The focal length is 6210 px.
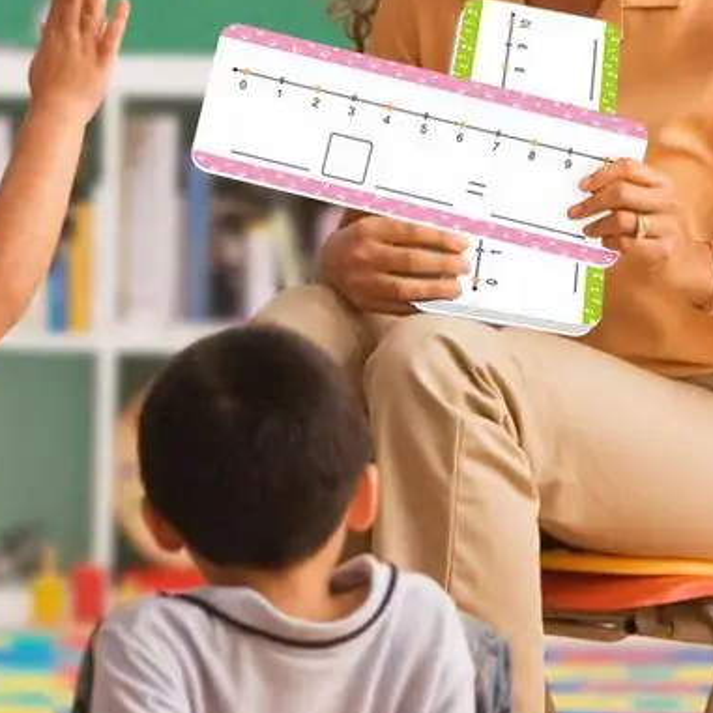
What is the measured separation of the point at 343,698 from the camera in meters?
3.70

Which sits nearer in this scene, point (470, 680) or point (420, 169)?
point (470, 680)

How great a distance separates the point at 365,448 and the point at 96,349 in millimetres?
6277

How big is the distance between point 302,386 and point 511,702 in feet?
1.71

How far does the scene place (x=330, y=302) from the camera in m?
4.96

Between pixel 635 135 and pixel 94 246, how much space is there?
210 inches

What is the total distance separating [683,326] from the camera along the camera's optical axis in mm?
5052

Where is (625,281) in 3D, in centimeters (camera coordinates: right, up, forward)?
(22, 6, 506)

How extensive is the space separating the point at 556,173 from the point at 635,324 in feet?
1.28

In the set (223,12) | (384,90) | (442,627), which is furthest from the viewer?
(223,12)

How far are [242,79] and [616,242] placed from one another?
1.05 ft

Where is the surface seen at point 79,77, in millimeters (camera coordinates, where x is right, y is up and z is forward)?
(-179, 180, 4009)

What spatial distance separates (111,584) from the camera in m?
9.97

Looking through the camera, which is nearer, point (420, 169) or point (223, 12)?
point (420, 169)

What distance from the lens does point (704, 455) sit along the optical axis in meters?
4.93

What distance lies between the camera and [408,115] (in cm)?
463

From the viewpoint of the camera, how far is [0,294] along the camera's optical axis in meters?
3.98

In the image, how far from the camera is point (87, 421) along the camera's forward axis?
1048 centimetres

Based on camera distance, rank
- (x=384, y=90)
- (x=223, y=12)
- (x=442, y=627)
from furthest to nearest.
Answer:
(x=223, y=12) > (x=384, y=90) > (x=442, y=627)

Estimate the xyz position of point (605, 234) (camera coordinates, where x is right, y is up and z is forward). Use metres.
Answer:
(0.19, 0.09, 4.69)

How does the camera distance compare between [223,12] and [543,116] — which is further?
[223,12]

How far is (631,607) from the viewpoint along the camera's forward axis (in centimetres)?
483

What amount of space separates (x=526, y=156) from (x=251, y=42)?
0.78 ft
